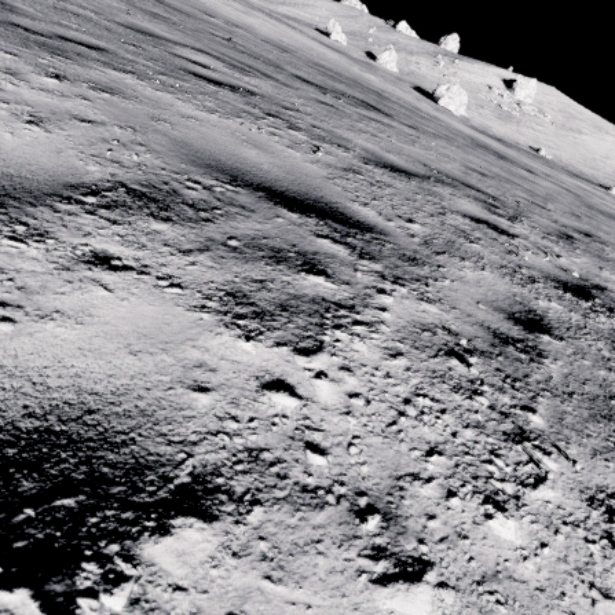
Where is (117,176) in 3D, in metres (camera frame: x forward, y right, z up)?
(1.88, -0.81, 0.56)

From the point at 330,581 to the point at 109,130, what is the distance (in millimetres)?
2243

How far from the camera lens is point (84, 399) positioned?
1.01m

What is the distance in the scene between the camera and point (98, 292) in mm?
1295

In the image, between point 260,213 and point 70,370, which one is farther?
point 260,213

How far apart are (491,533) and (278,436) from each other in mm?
583

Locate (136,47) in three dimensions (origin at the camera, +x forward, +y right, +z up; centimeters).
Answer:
(473, -185, 282)

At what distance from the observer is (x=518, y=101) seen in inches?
2211

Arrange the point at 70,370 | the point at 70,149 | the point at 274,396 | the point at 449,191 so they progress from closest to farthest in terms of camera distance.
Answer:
the point at 70,370 → the point at 274,396 → the point at 70,149 → the point at 449,191

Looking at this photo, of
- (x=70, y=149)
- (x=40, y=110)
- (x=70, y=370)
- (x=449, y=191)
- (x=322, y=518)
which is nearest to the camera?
(x=322, y=518)

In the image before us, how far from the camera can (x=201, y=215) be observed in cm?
187

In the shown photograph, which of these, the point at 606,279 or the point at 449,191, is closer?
the point at 606,279

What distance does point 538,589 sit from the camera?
1.02 metres

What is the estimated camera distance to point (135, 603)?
75cm

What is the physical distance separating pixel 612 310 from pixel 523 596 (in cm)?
301

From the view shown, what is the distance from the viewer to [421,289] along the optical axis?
2.12m

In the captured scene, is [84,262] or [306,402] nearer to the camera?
[306,402]

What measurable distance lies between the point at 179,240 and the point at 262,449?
92cm

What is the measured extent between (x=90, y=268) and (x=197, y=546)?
0.89 metres

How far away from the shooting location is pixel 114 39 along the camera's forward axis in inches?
183

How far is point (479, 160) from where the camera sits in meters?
10.3

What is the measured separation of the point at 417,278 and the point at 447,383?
2.65ft

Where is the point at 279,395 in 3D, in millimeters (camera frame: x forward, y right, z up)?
(1221, -75, -240)
